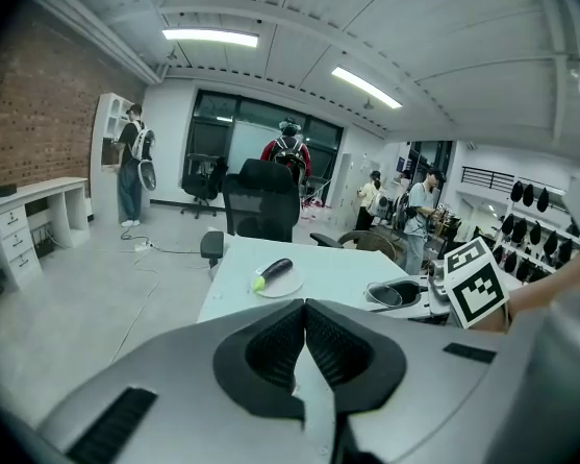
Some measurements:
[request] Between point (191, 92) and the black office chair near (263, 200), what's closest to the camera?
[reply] black office chair near (263, 200)
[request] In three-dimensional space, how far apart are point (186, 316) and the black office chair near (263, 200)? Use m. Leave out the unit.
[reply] 0.97
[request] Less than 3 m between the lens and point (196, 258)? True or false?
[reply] true
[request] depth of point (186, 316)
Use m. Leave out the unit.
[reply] 0.95
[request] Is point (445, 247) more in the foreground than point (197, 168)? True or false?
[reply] true
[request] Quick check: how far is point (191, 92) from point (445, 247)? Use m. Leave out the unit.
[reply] 5.32
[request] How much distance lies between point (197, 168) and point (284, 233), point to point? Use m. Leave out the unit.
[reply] 3.22
